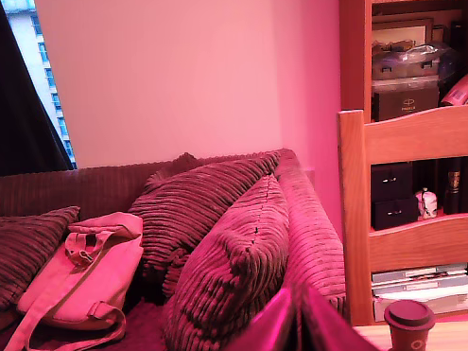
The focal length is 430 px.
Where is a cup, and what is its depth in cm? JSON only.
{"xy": [410, 320], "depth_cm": 30.8}
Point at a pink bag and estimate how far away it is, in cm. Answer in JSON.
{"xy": [76, 292], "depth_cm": 90.5}
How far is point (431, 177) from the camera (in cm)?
135.0
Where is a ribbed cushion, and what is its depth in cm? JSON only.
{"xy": [232, 275], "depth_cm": 71.7}
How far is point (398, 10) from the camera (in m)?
1.170
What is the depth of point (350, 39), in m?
1.208
